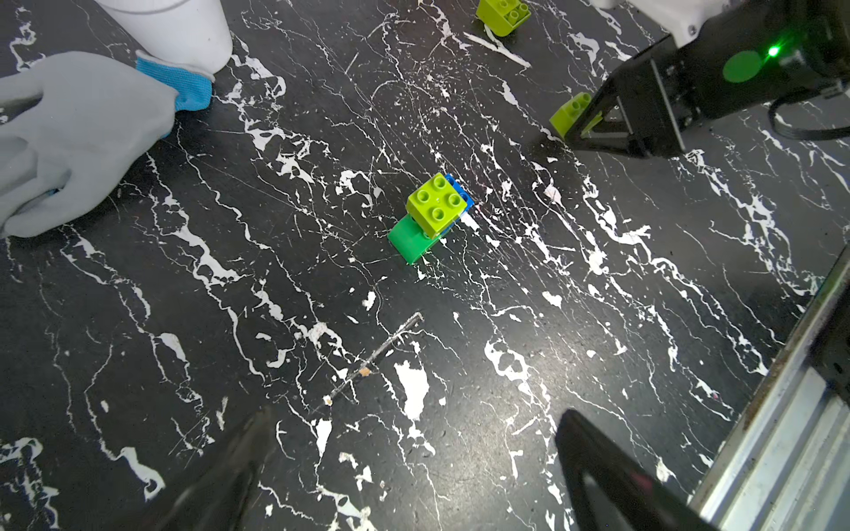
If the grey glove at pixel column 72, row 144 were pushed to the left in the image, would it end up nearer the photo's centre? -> No
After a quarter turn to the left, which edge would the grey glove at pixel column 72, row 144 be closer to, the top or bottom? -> Bottom
